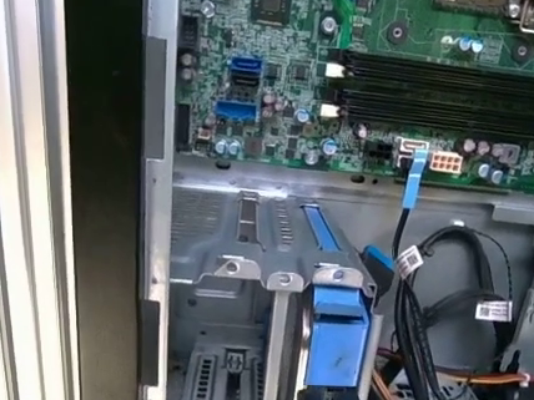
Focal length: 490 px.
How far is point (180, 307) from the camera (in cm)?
33.6
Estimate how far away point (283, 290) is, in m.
0.17
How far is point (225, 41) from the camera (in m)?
0.27
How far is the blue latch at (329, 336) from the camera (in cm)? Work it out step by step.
Physical size: about 2.1 cm
Edge pixels: (310, 335), (365, 340)
Size in pixels = sqrt((365 - 310)^2 + (340 - 335)^2) = 55 px
Depth = focal length * physical size / size in pixels = 490 * 2.1 / 55 = 18.7 cm
